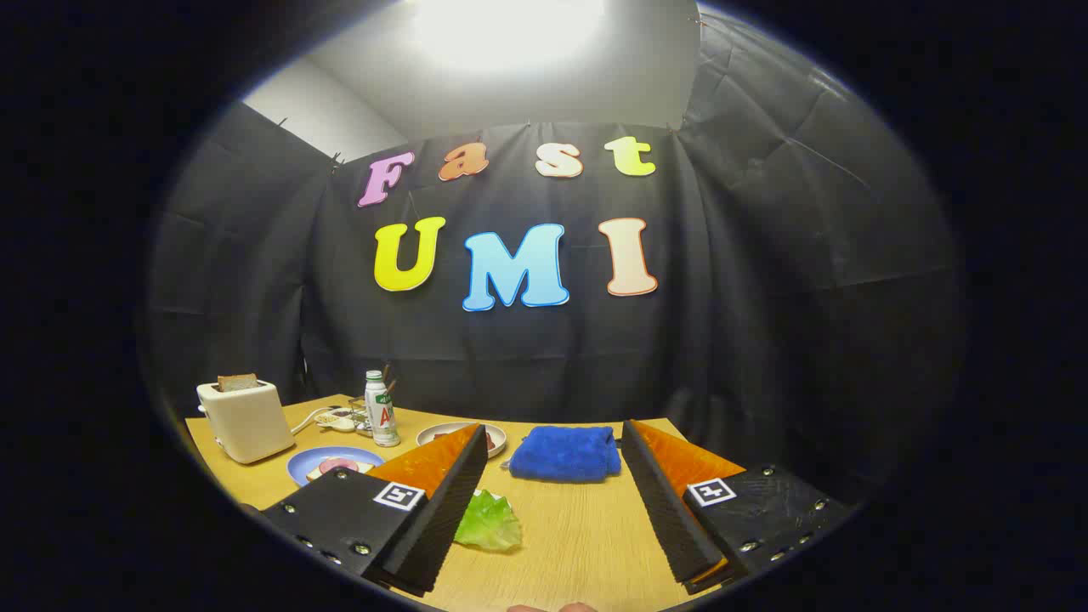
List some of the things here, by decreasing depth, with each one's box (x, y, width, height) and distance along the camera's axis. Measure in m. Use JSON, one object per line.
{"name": "colorful foam letter", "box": [358, 151, 56, 56], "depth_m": 0.962}
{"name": "colorful foam letter", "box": [439, 142, 50, 39], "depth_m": 0.948}
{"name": "colorful foam letter", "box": [536, 143, 48, 35], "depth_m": 0.917}
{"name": "colorful foam letter", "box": [374, 217, 71, 75], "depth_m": 0.902}
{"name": "colorful foam letter", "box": [604, 136, 51, 40], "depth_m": 0.901}
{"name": "colorful foam letter", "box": [462, 224, 108, 88], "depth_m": 0.873}
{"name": "colorful foam letter", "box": [598, 218, 60, 79], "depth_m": 0.847}
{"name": "white plate", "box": [314, 407, 55, 27], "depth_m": 0.528}
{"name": "white bottle", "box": [365, 371, 35, 76], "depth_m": 0.484}
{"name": "blue towel", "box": [510, 426, 110, 57], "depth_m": 0.417}

